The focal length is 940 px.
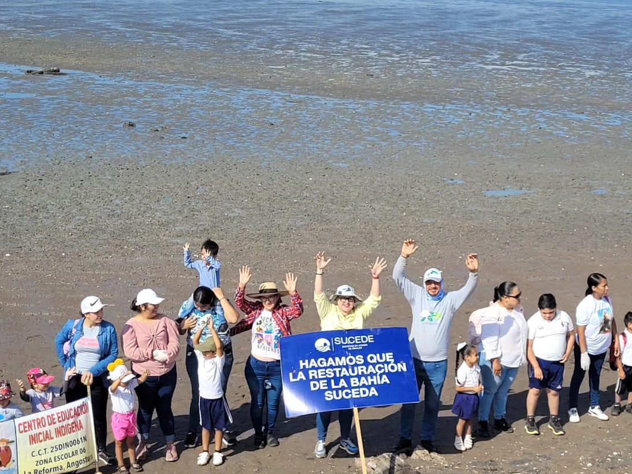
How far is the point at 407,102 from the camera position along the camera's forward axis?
28.4 metres

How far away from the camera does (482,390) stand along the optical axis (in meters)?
8.90

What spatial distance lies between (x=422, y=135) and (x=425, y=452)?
15.7m

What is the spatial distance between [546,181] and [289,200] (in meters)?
5.56

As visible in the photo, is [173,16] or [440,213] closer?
[440,213]

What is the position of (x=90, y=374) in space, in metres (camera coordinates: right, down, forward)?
(-1.95, 1.19, 8.21)

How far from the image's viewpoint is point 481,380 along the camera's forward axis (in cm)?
907

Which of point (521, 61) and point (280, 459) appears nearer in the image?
point (280, 459)

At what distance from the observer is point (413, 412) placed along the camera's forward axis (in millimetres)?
8650

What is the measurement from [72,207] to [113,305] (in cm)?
462

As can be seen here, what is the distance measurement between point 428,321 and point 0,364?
16.9 feet

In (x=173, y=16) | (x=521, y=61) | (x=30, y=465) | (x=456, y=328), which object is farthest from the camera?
(x=173, y=16)

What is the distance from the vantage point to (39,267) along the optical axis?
13.7m

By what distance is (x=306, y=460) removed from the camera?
861 cm

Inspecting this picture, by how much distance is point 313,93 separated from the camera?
2998 centimetres

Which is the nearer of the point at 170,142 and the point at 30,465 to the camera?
the point at 30,465

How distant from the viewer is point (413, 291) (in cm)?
858

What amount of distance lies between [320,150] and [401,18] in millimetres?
38149

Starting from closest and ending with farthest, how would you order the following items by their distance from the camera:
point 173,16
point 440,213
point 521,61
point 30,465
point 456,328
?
1. point 30,465
2. point 456,328
3. point 440,213
4. point 521,61
5. point 173,16

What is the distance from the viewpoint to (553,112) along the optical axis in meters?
27.3

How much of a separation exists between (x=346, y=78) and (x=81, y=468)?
26.3 meters

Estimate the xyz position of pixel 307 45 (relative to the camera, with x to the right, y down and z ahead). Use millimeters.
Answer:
(-396, -8733, 42966)

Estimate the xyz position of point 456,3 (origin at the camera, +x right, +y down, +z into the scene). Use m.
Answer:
(11.28, -18.82, 75.46)
